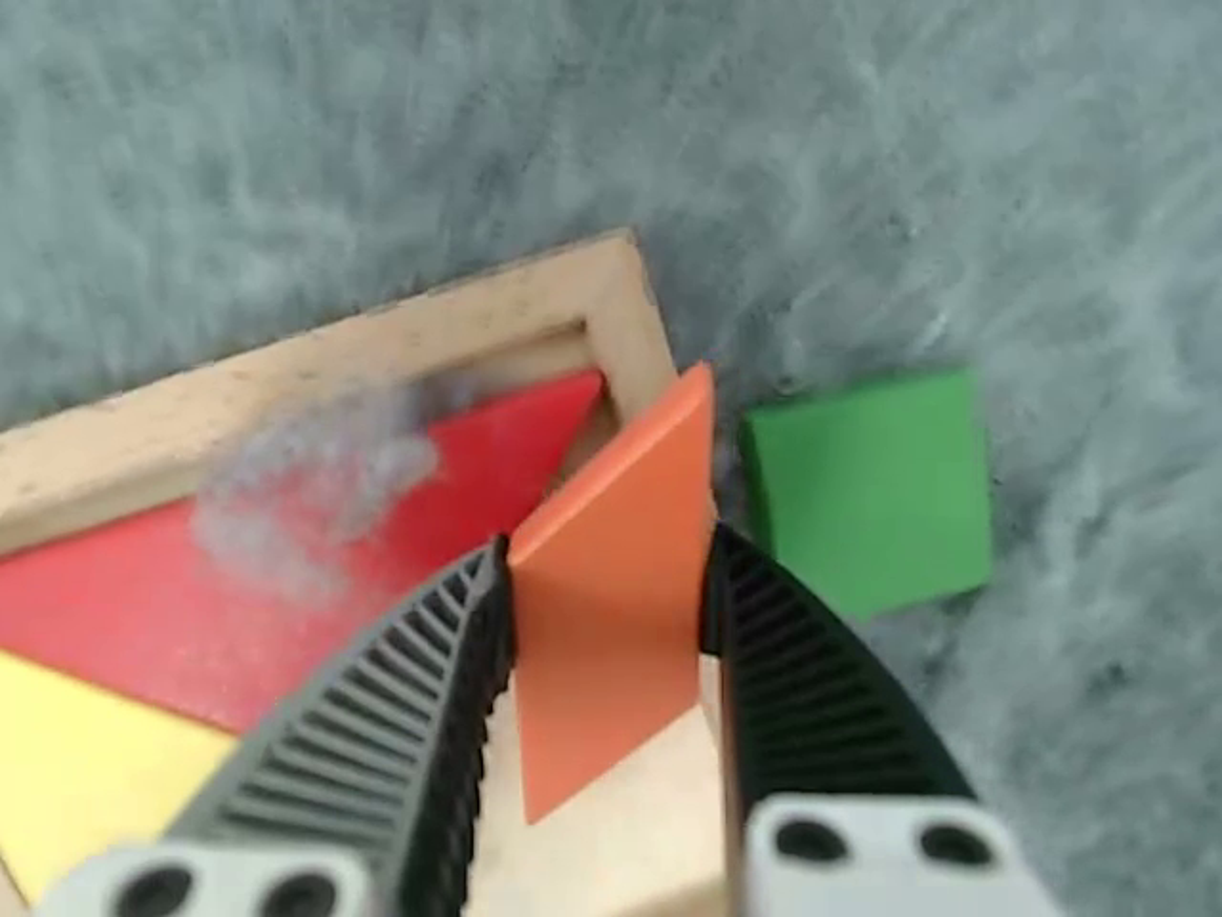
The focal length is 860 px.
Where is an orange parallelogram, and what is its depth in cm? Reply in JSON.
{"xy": [579, 602], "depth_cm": 11.7}
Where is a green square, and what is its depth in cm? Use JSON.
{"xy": [867, 478], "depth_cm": 12.4}
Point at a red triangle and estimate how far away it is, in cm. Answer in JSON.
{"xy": [121, 606], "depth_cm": 11.5}
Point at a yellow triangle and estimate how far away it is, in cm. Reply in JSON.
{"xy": [100, 768], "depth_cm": 11.9}
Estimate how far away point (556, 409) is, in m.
0.115
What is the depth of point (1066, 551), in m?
0.128
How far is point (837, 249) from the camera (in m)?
0.117
